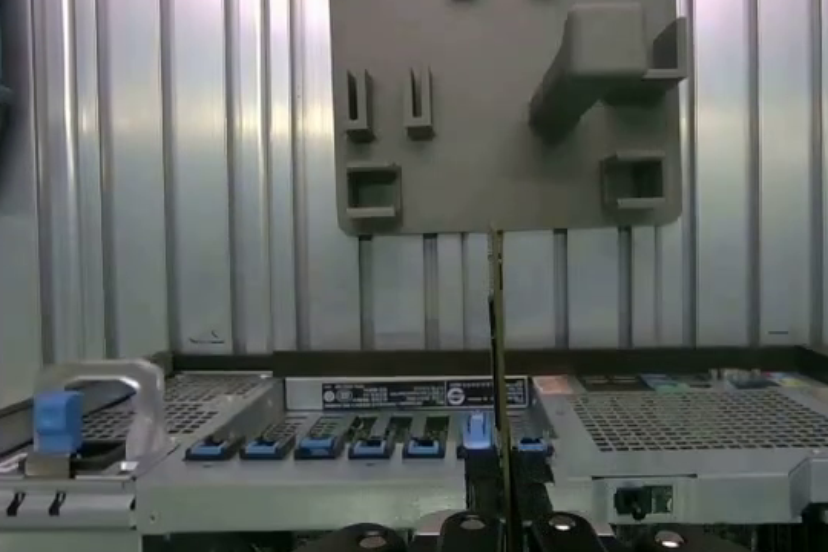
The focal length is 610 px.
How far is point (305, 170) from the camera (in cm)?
37.1
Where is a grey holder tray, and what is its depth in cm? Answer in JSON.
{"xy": [511, 60], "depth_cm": 36.1}
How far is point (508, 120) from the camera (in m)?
0.362
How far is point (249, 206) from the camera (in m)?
0.371
